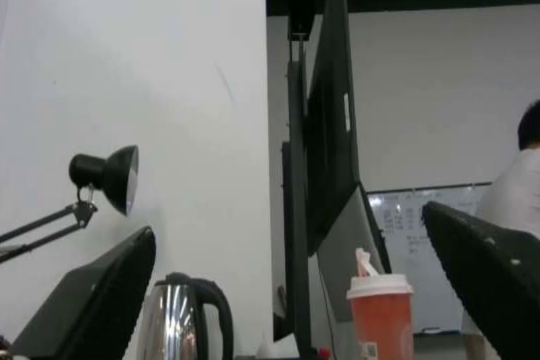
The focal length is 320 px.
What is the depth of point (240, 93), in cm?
92.2
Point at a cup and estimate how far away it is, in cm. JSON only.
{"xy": [383, 344], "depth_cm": 40.7}
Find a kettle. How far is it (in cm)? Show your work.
Position in the image: (178, 348)
Opposite edges: (136, 350), (233, 357)
Apparent size = sqrt((233 - 136)**2 + (357 - 350)**2) = 97 px
Physical size ~ 20.0 cm
Depth = focal length * physical size / apparent size = 320 * 20.0 / 97 = 66.0 cm
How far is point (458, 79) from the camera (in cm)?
303.8
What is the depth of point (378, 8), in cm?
323.3
